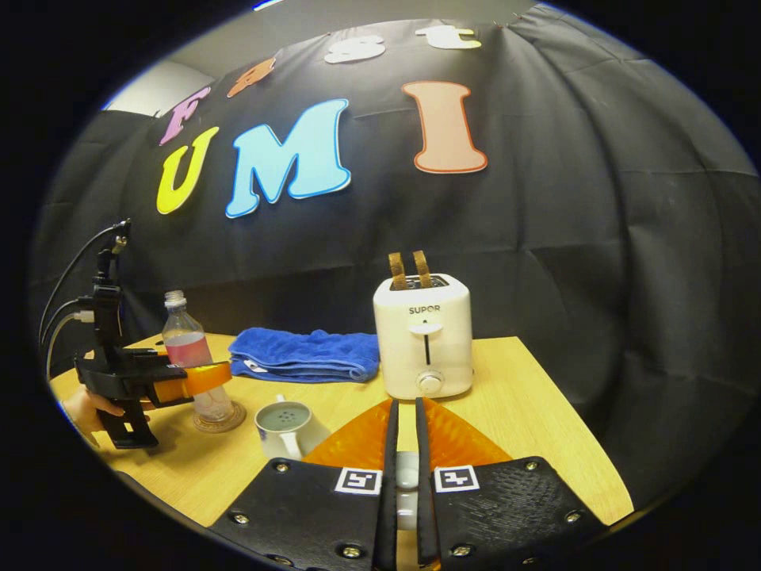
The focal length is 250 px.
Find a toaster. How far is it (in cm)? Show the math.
Position in the image: (422, 314)
Edge pixels: (377, 339), (471, 332)
Span in the image = √((471 − 377)² + (339 − 332)²) = 94 px
Real span ≈ 11.7 cm
Depth = focal length × real span / span in the image = 250 × 11.7 / 94 = 31.1 cm
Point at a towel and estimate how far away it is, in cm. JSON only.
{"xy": [273, 355], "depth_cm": 42.9}
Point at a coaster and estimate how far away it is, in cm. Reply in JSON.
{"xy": [210, 427], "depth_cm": 21.1}
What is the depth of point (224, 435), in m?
0.21
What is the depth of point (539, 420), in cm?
22.7
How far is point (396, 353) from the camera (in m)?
0.31
